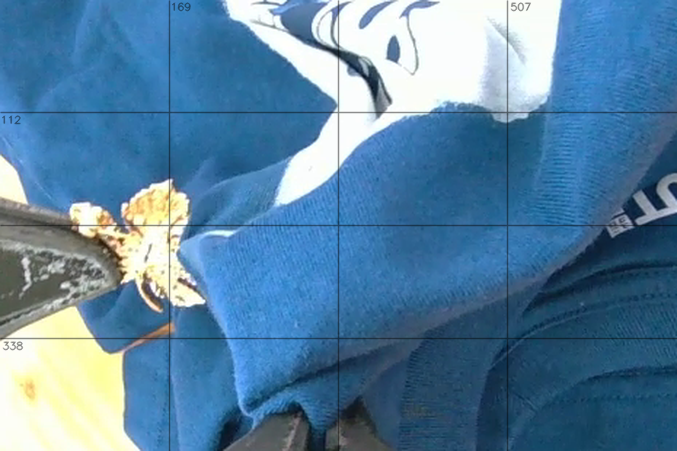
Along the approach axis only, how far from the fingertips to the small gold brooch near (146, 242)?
35 millimetres
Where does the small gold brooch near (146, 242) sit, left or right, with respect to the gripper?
left
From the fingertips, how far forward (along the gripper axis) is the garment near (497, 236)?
5 millimetres
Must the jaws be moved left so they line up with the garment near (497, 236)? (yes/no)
no
